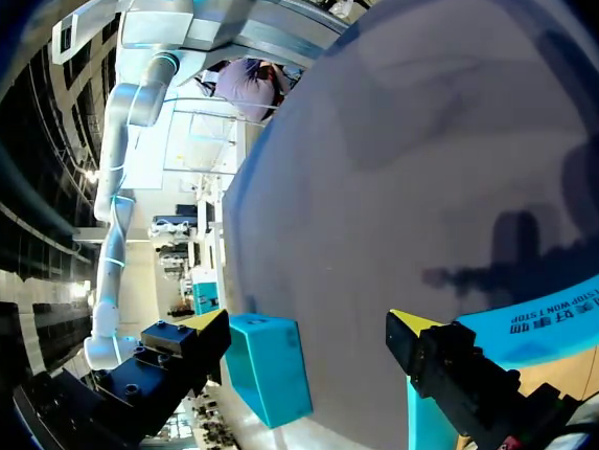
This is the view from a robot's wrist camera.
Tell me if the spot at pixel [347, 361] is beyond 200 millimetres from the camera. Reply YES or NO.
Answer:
YES
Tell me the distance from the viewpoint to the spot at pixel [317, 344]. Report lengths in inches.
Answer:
18.3 inches
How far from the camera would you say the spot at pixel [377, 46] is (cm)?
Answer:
31.8 centimetres
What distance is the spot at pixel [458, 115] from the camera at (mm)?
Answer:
216 millimetres
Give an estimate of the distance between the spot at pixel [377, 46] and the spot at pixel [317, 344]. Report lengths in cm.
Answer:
67.0 centimetres
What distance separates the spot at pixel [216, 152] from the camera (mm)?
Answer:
3738 millimetres
